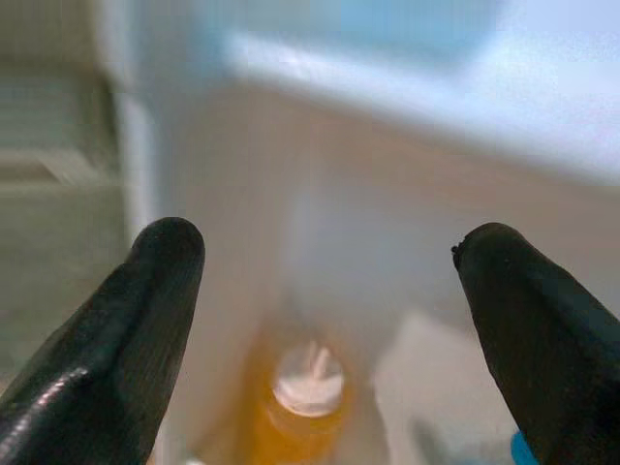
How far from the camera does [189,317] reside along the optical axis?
9.0 centimetres

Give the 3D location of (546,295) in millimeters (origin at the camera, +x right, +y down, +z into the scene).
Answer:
(41, 12, 68)

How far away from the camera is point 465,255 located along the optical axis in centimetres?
10.0

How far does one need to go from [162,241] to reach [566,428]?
82mm

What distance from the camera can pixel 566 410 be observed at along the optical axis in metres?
0.06

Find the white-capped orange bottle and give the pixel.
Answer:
(301, 397)

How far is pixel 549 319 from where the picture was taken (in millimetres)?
66

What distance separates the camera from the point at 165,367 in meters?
0.07

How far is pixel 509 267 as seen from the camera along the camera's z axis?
0.263 feet

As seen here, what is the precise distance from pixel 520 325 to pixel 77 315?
0.257ft

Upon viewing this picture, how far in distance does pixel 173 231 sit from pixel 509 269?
0.07 metres

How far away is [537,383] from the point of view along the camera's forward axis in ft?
0.23

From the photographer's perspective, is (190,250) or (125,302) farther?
(190,250)

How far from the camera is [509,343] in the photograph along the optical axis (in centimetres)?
7.9

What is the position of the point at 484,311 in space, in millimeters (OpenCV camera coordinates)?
(40, 19, 91)

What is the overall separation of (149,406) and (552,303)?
0.07 metres

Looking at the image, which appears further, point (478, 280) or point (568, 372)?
point (478, 280)
